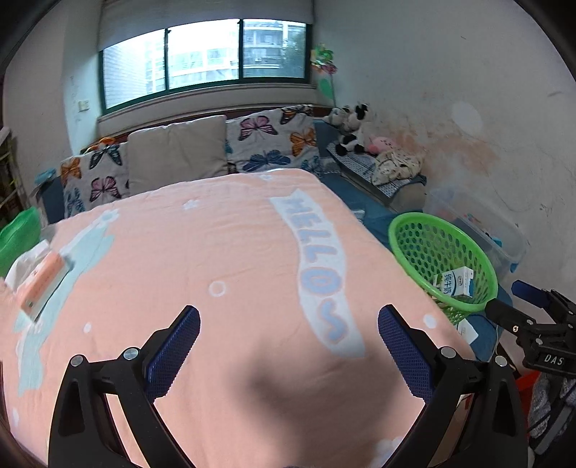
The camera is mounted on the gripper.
is the camera less than 20 cm away from the point at <171, 359>
Answer:
Yes
What depth does the camera see the point at <228, 338> at in centimetres?
Answer:
23.4 cm
Please report the distance between the lens and the point at <239, 428>. Report lengths in centimetres.
Answer:
15.3 cm
Report the depth difference of the point at <374, 156> with respect to the point at <341, 349>. Report lengths in centimetres.
Answer:
92.6 cm
I want to know how far the point at <280, 314> is from the point at <204, 321>. Report lengths in centimetres.
Answer:
9.6 cm
